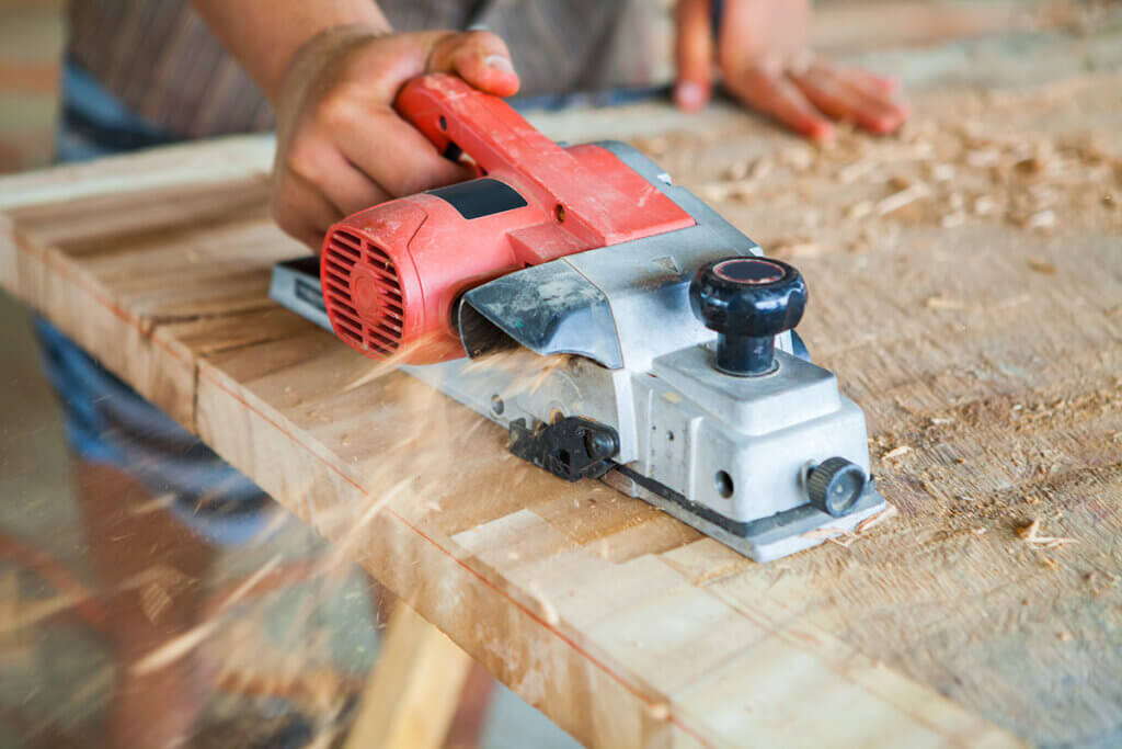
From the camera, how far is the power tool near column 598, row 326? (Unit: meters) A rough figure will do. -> It's about 0.66 m away.
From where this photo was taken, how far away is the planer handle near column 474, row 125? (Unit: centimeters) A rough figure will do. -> Approximately 77 cm.
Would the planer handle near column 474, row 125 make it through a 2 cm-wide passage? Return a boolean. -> false
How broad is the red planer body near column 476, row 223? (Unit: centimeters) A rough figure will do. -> It's about 9 cm across.
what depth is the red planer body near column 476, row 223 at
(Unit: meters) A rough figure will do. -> Depth: 0.71 m.
